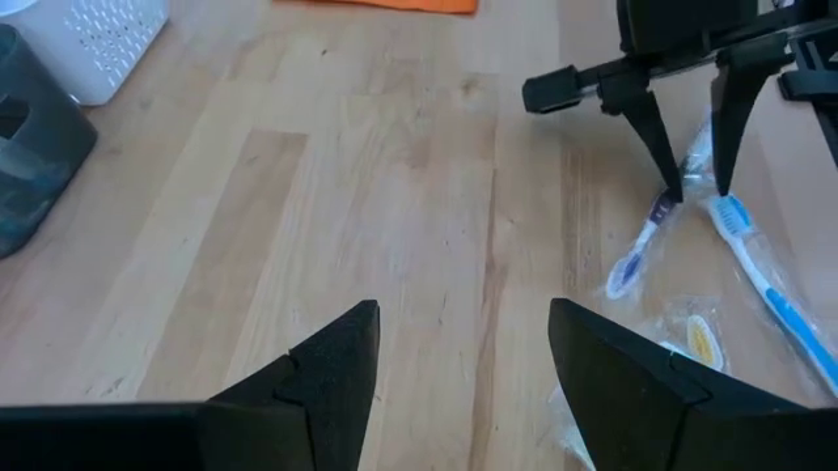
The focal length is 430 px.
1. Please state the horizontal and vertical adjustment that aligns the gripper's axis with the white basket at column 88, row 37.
25.9cm left; 9.1cm up
